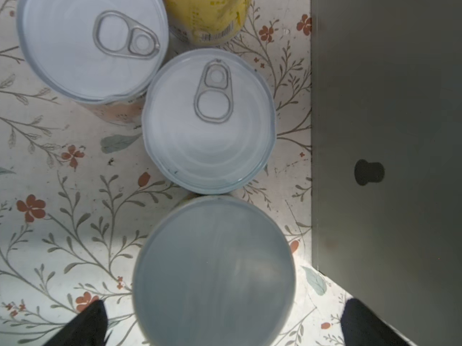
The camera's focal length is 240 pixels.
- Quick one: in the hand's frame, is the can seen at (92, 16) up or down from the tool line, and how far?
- up: 10.1 cm
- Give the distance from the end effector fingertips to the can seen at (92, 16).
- 15.0 cm
